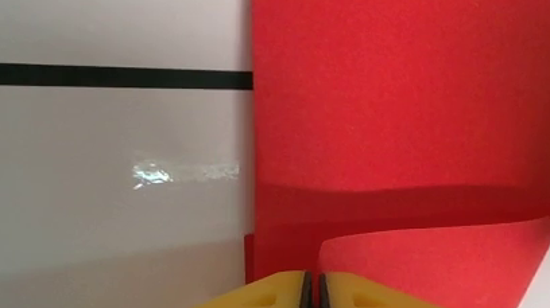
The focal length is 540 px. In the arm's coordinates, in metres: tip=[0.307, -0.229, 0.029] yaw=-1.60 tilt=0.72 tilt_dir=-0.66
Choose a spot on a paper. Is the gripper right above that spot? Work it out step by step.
Paper: at (399, 19)
Spot straight below the gripper: (271, 273)
Offset right in the picture ~ 0.032 m
Offset up in the picture ~ 0.058 m
Picture right, in the arm's axes = (cos(yaw), sin(yaw)) = (cos(-1.60), sin(-1.60)) = (-0.029, -1.000)
Picture up, in the arm's axes = (-sin(yaw), cos(yaw)) = (1.000, -0.029)
Move = offset right * picture right + offset up * picture up = 0.032 * (-0.029, -1.000) + 0.058 * (1.000, -0.029) = (0.057, -0.034) m
Target = tip + move = (0.307, -0.229) + (0.057, -0.034) = (0.364, -0.263) m
Distance to move = sqrt(0.057**2 + (-0.034)**2) = 0.066 m
Lined up (within 0.02 m)? 0.066 >= 0.02, so no
